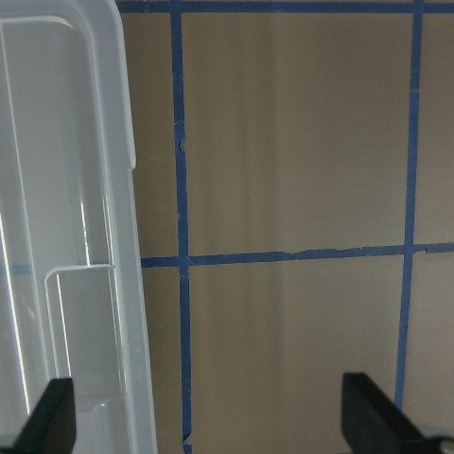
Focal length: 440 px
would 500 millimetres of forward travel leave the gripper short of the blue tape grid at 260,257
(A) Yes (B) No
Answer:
B
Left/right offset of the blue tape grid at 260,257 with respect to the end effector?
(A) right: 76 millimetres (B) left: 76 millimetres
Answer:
A
